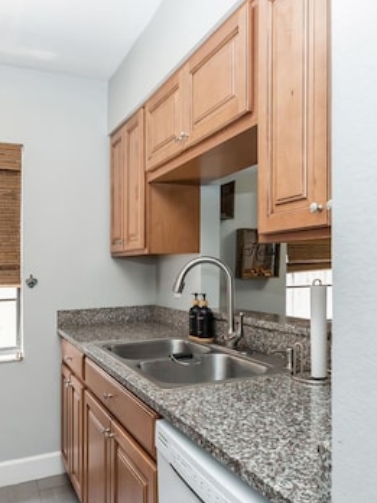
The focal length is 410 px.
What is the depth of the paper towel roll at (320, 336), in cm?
143.8
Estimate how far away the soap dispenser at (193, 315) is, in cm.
230.5
